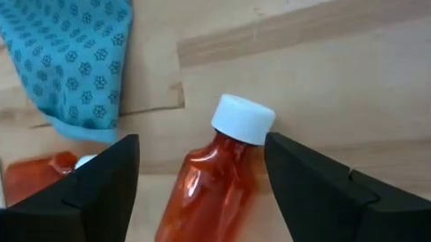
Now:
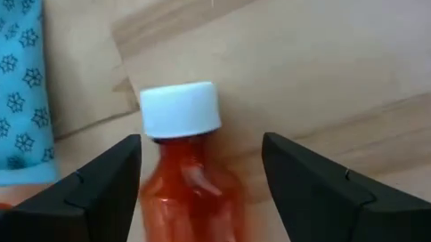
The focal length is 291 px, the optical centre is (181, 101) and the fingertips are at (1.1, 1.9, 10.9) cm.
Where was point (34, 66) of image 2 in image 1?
[118, 60]
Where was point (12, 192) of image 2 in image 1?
[82, 145]
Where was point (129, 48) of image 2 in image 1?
[187, 61]
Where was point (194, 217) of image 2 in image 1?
[215, 192]
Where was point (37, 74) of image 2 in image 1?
[118, 66]
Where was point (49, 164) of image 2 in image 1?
[112, 130]
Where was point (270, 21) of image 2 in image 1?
[292, 65]
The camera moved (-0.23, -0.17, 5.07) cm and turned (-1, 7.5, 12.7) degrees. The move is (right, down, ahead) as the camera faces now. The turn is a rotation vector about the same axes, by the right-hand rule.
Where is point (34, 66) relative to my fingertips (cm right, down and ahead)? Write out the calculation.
Same point in image 1: (118, 60)
Lens distortion: small
Without the rotation = (118, 60) rotated by (1, -7.5, -12.7) degrees = (68, 73)
Disparity in x = 68 - 34 = 34 px
Pixels from centre = 68 - 181 = -113 px
Depth = (focal length * move right - pixels from centre * move ahead) / disparity = (291 * (-0.23) - (-113) * 5.07) / 34 = (-66.93 - (-572.91)) / 34 = 505.98 / 34 = 14.9 cm
Right of the camera = (x - centre x) * depth / focal length = (34 - 181) * 14.9 / 291 = -7.5 cm
Down from the camera = (y - centre y) * depth / focal length = (66 - 101) * 14.9 / 291 = -1.8 cm
Offset = (right, down, depth) - fingertips = (-7.5, -1.8, 14.9) - (1.1, 1.9, 10.9) = (-8.6, -3.7, 4.0) cm
Between the fingers? no
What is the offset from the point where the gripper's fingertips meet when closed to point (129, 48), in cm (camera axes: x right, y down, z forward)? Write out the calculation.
Same point in image 1: (187, 61)
Lens distortion: small
Without the rotation = (187, 61) rotated by (1, -7.5, -12.7) degrees = (139, 59)
Disparity in y = 59 - 48 = 11 px
Pixels from centre = 59 - 101 = -42 px
Depth = (focal length * move down - pixels from centre * move ahead) / disparity = (291 * (-0.17) - (-42) * 5.07) / 11 = (-49.47 - (-212.94)) / 11 = 163.47 / 11 = 14.9 cm
Right of the camera = (x - centre x) * depth / focal length = (129 - 181) * 14.9 / 291 = -2.7 cm
Down from the camera = (y - centre y) * depth / focal length = (48 - 101) * 14.9 / 291 = -2.7 cm
Offset = (right, down, depth) - fingertips = (-2.7, -2.7, 14.9) - (1.1, 1.9, 10.9) = (-3.8, -4.6, 4.0) cm
Between the fingers? no
